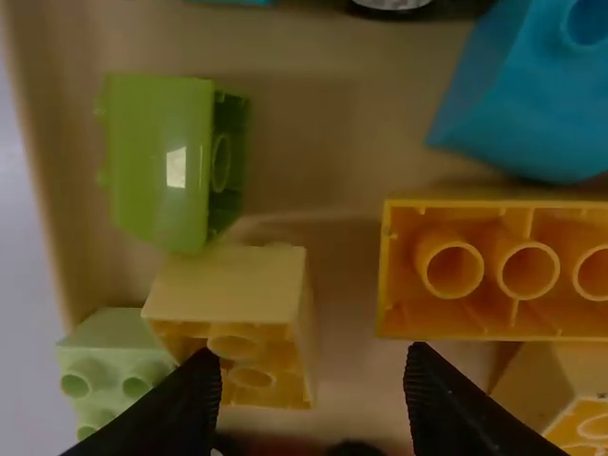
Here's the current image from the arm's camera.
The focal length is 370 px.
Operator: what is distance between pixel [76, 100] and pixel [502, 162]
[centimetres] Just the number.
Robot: 11.4
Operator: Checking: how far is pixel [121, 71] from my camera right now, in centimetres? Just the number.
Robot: 9.9
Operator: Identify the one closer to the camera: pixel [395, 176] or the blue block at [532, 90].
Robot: blue block at [532, 90]
